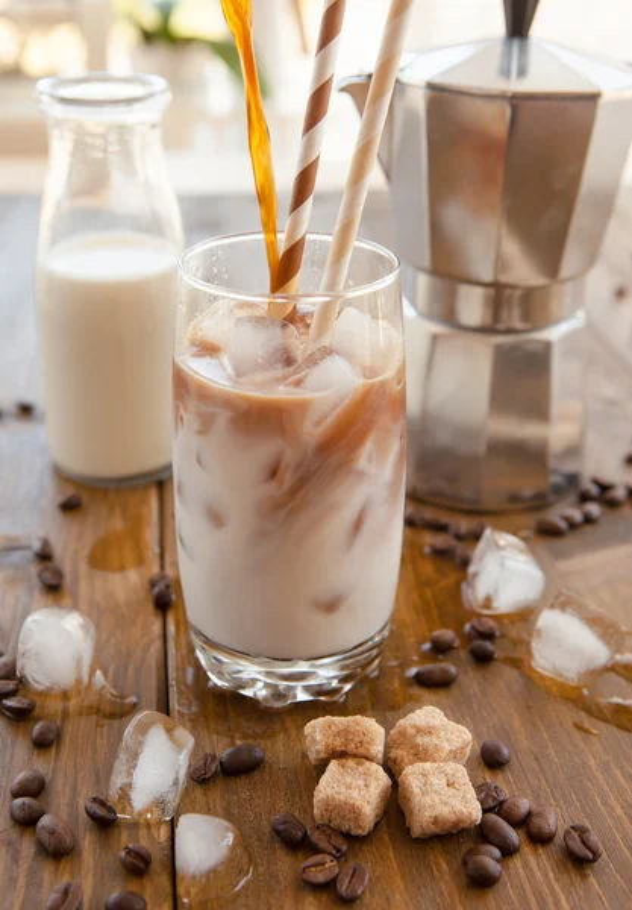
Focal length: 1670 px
Operator: Okay, and how long is the brown sugar cube near (426, 740)? Use cm.
Robot: 2.3 cm.
Operator: Tell me the distance between the camera and the glass rim near (287, 298). Use cm.
Robot: 44.3 cm.
Operator: Let's figure out how wide the tall glass is. Use cm.
Robot: 6.4 cm.
Operator: gripper aperture needed for the glass milk bottle? Use cm.
Robot: 4.9 cm.
Operator: Ignore everything else; how wide is the ice cube on table near (150, 768)? Use cm.
Robot: 2.0 cm.
